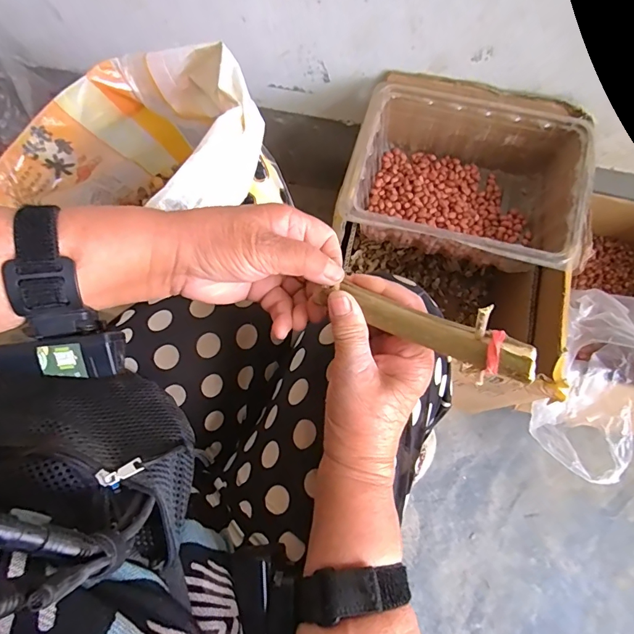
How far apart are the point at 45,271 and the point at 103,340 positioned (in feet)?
0.175

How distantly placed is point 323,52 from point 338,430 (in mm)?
577

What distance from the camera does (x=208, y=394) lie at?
1.271 ft

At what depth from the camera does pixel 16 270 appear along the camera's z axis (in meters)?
0.233

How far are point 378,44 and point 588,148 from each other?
326 mm

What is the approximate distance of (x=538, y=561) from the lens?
71.4cm

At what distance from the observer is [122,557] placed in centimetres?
19.5

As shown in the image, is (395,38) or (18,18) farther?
(18,18)

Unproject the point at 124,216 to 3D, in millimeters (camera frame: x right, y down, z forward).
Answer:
(-116, -61, 255)

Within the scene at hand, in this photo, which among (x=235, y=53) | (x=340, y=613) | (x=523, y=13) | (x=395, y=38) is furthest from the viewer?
(x=235, y=53)

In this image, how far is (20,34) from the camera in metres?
0.697

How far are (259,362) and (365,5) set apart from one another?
48.3cm

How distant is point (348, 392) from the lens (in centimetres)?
26.5

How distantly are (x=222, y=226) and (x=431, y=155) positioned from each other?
55.8cm

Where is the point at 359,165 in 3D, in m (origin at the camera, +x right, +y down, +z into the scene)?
(0.061, -0.214, 0.597)

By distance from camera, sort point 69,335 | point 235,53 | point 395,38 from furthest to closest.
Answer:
point 235,53, point 395,38, point 69,335

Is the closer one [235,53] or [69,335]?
[69,335]

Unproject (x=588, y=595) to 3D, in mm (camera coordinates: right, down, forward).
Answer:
(456, 467, 707)

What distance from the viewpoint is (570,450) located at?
26.19 inches

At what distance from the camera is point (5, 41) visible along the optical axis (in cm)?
71.0

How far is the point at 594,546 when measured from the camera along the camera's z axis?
0.727m

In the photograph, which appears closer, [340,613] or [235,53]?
[340,613]

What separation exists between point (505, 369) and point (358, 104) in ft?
1.943
